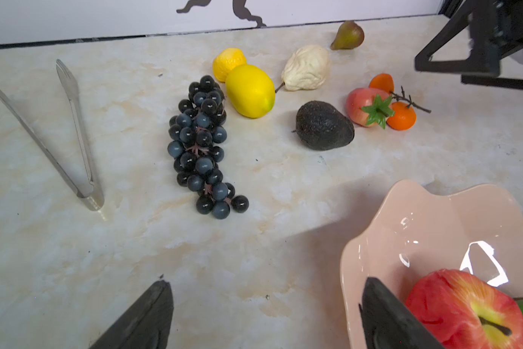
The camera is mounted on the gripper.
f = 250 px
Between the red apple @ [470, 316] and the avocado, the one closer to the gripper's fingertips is the red apple.
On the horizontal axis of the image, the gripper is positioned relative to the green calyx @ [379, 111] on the left.
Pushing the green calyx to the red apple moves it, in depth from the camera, closer
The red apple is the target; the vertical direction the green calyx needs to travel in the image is down.
